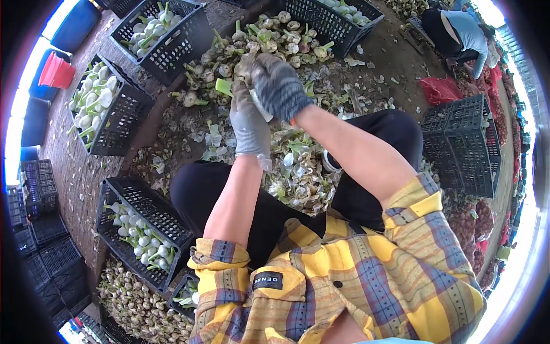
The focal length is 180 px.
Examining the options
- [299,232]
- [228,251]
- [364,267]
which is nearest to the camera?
[364,267]

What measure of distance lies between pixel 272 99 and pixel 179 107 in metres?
0.674

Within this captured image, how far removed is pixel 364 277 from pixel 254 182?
219 mm

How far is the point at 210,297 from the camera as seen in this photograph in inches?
6.98

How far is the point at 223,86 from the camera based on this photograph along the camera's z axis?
0.254m

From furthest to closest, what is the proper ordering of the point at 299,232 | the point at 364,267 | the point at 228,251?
the point at 299,232 → the point at 228,251 → the point at 364,267

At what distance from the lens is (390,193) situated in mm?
225

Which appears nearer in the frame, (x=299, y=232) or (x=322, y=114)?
(x=322, y=114)

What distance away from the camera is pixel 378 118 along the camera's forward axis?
0.923 feet

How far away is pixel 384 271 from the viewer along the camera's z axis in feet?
0.510

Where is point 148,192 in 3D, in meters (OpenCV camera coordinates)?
(-0.582, 0.102, 0.647)

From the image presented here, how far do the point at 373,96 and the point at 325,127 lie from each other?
71.9 cm

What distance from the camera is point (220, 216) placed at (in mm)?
262

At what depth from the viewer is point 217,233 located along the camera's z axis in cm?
25.4

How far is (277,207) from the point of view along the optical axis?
0.387 m

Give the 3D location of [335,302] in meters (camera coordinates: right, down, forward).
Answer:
(0.074, 0.166, 0.168)

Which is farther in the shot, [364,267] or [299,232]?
[299,232]

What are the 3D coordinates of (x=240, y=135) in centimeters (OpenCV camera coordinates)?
(-5.5, -5.3, 25.9)

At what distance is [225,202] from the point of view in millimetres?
265

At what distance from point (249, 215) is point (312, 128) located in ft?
0.570

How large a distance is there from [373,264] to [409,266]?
5.0 cm

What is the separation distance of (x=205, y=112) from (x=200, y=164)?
0.484 m
